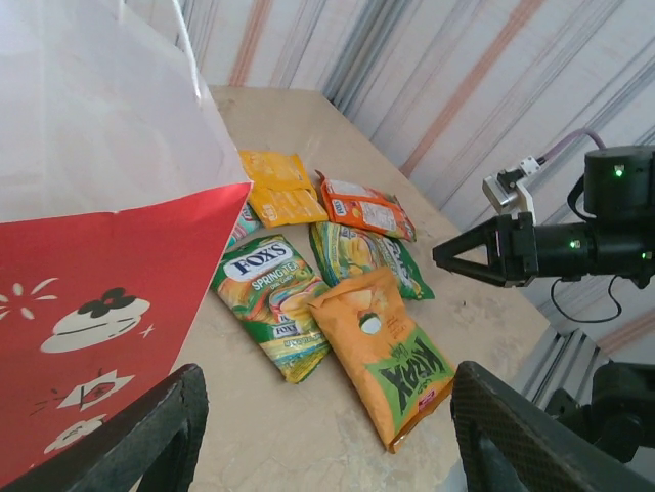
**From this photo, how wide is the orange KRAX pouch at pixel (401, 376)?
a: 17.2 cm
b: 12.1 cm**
a: 17.2 cm

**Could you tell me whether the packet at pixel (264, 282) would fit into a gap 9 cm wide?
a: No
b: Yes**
a: No

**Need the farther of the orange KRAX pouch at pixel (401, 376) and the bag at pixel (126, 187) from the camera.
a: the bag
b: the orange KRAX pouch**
b: the orange KRAX pouch

